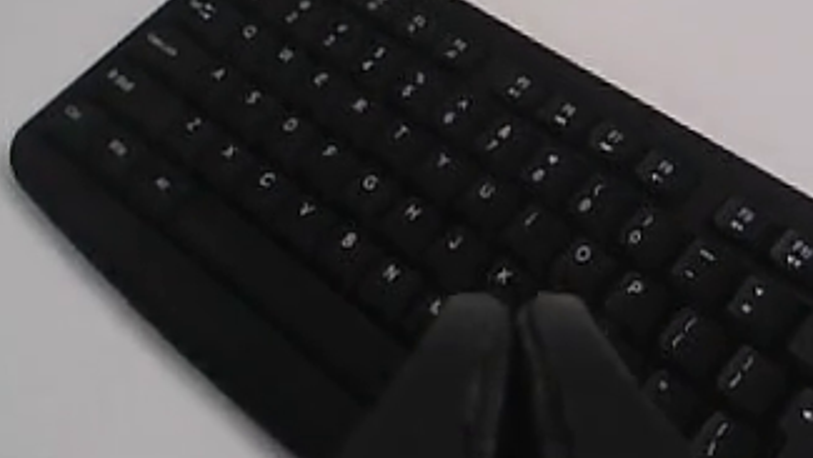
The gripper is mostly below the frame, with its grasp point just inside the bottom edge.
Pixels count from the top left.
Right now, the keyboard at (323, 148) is 11.2 inches from the gripper tips.
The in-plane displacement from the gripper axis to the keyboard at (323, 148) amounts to 2.1 inches left and 3.1 inches down.
